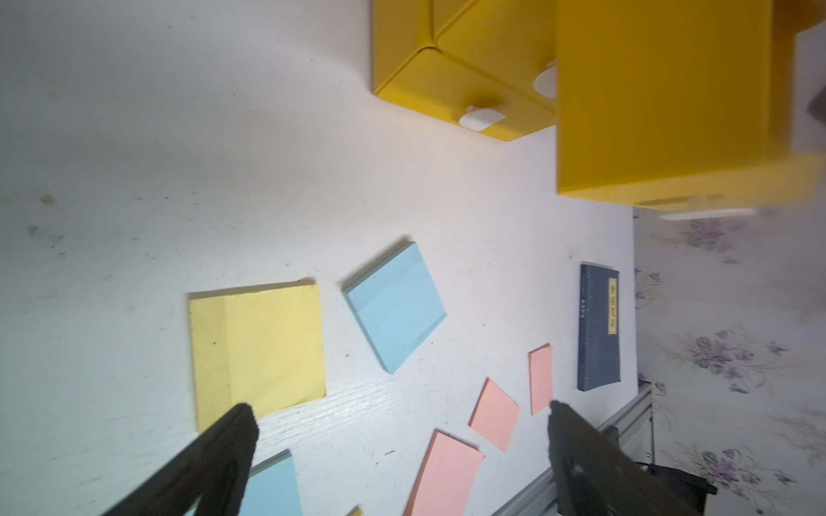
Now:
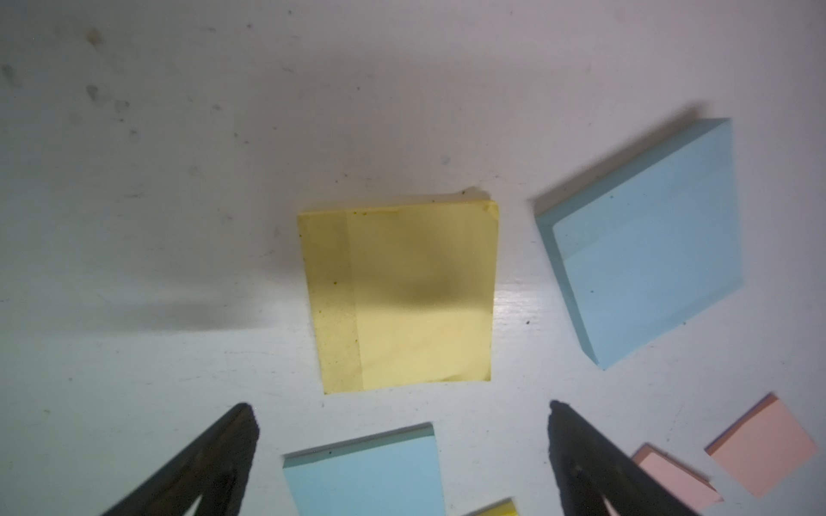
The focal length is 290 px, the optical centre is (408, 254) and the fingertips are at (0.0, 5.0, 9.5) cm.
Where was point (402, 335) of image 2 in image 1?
[263, 376]
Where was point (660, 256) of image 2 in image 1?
[405, 304]
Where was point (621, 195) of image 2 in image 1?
[378, 276]
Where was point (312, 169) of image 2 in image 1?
[201, 272]
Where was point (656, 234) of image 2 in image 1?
[400, 294]
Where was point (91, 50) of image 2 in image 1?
[41, 207]
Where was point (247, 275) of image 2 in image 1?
[141, 347]
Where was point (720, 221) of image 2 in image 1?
[427, 285]
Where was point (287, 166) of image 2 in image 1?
[183, 271]
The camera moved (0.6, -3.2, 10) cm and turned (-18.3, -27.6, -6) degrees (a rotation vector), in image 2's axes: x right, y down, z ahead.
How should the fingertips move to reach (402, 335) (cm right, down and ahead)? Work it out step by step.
In image 1: (263, 376)
Lens distortion: small
With the camera's turn undone = (263, 376) rotated by (18.3, 27.6, 6) degrees = (413, 262)
Parallax in y = 262 - 335 = -73 px
Pixels from centre = 262 - 254 = 8 px
Depth = (focal length · move down - pixels from centre · move ahead) / parallax = (290 · (-3.2) - 8 · 10) / (-73) = (-928 - 80) / (-73) = -1008 / (-73) = 13.8 cm
Right of the camera ≈ -0.3 cm
Down from the camera ≈ 3.6 cm
From the fingertips = (right, down, depth) - fingertips = (-0.3, 3.6, 13.8) - (0.0, 5.0, 9.5) = (-0.3, -1.4, 4.3) cm
If I closed now, would that point be between the fingertips? no
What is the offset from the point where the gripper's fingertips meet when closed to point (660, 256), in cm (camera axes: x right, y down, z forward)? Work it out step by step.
In image 1: (405, 304)
Lens distortion: small
With the camera's turn undone = (405, 304) rotated by (18.3, 27.6, 6) degrees = (556, 217)
Parallax in x = 556 - 660 = -104 px
Pixels from centre = 556 - 408 = 148 px
Depth = (focal length · move right - pixels from centre · move ahead) / parallax = (290 · 0.6 - 148 · 10) / (-104) = (174 - 1480) / (-104) = -1306 / (-104) = 12.6 cm
Right of the camera = (x - centre x) · depth / focal length = (660 - 408) · 12.6 / 290 = 10.9 cm
Down from the camera = (y - centre y) · depth / focal length = (256 - 254) · 12.6 / 290 = 0.1 cm
From the fingertips = (right, down, depth) - fingertips = (10.9, 0.1, 12.6) - (0.0, 5.0, 9.5) = (10.9, -4.9, 3.1) cm
If I closed now, would that point be between the fingertips? no
